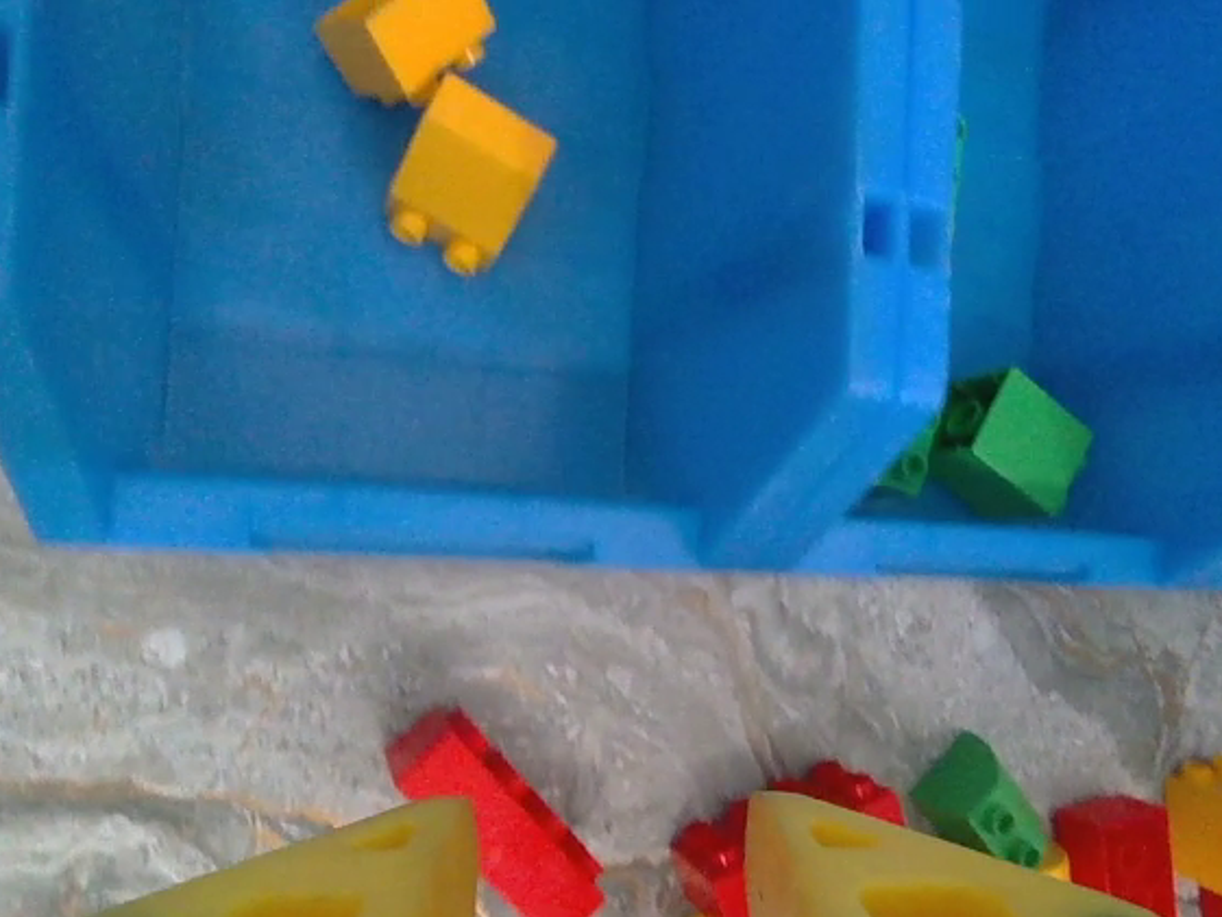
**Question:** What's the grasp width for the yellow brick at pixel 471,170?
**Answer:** 3.2 cm

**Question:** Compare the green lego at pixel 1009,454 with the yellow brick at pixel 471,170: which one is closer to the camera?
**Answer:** the yellow brick

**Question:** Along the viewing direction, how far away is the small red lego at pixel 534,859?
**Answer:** 21.9 cm

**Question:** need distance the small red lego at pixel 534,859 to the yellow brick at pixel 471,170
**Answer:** 17.6 cm

